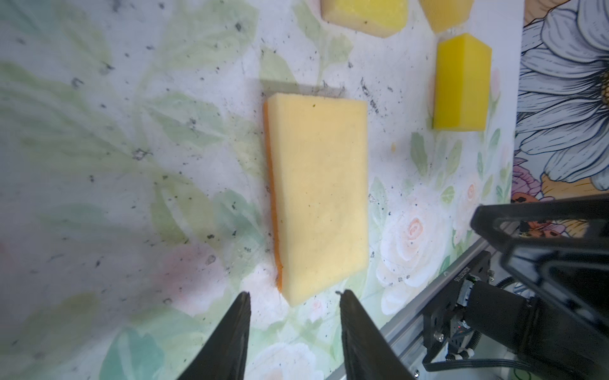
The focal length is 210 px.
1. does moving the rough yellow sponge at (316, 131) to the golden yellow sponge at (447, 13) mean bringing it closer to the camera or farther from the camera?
farther
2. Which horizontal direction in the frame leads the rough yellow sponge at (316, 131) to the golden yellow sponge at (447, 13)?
right
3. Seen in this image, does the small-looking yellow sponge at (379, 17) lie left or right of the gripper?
right
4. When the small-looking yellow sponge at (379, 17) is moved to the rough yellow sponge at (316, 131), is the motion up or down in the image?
down
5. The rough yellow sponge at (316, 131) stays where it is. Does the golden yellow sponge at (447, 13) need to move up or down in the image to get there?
down
